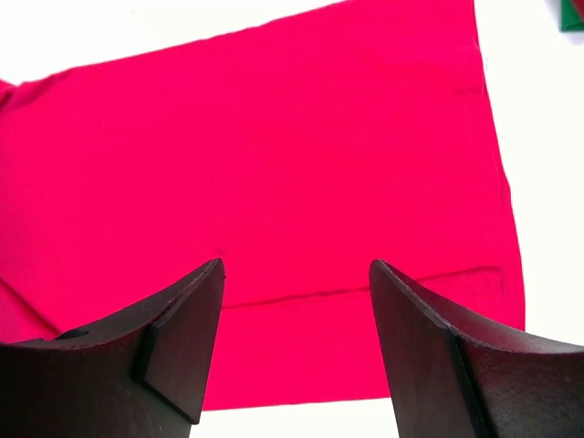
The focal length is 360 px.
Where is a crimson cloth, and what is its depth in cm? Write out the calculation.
Location: (301, 148)
Edge pixels: (218, 37), (277, 403)
Apparent span = √((277 − 218)² + (403 − 37)²) = 371 px
True span ≈ 34.4 cm
Depth = focal length × true span ÷ apparent span = 360 × 34.4 ÷ 371 = 33.4 cm
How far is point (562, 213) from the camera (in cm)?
28.8
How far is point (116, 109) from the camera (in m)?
0.337
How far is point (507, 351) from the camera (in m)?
0.052
